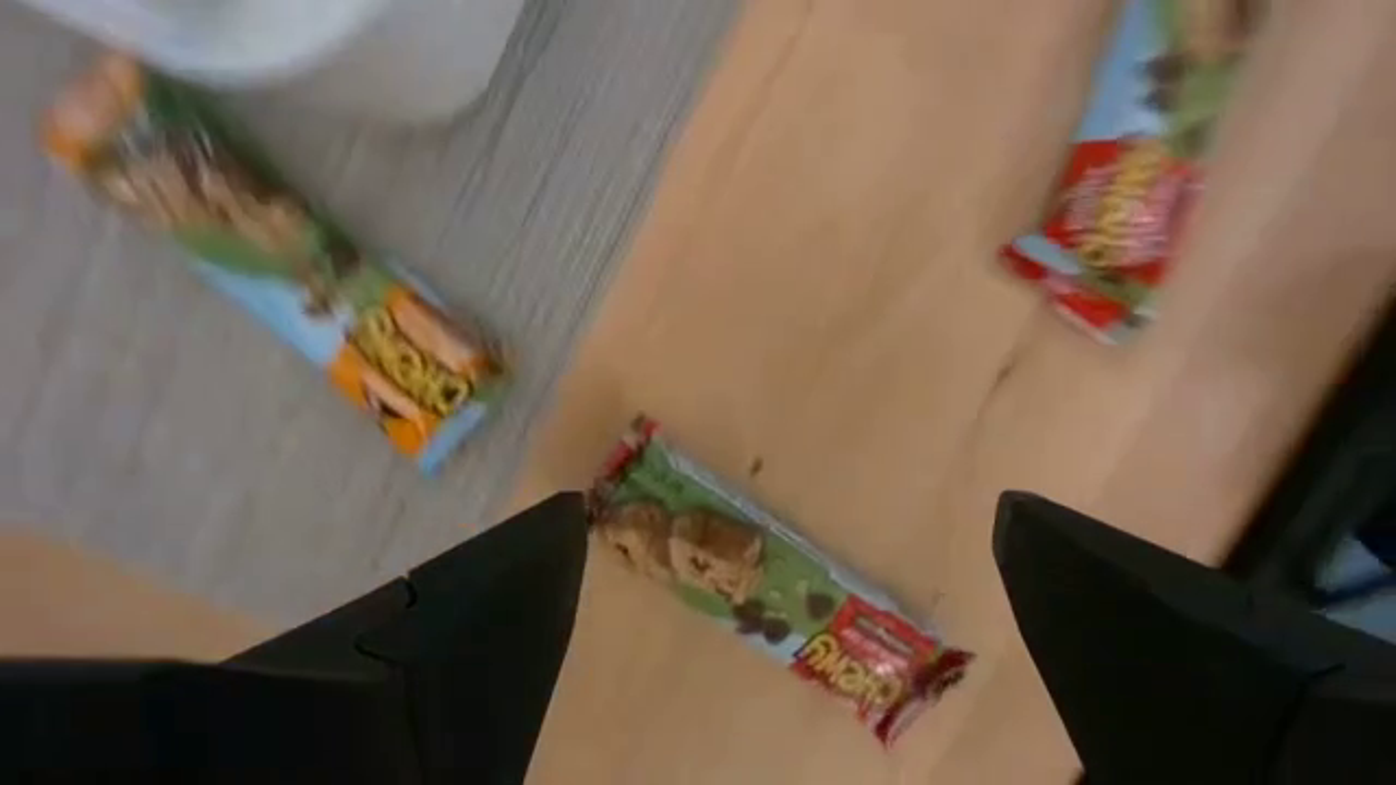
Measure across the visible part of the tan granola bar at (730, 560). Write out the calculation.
Physical span ≈ 11.2 cm
Opposite edges: (605, 470), (931, 704)
Span in pixels = √((931 − 605)² + (704 − 470)²) = 401 px
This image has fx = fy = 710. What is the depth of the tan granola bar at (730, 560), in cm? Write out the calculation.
Distance from the camera = focal length × physical span / span in pixels = 710 × 11.2 / 401 = 19.8 cm
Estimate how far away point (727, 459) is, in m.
0.197
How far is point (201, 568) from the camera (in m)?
0.190
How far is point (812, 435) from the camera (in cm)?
19.8
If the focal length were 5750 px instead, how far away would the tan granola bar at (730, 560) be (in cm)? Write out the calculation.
Distance from the camera = focal length × physical span / span in pixels = 5750 × 11.2 / 401 = 160.6 cm
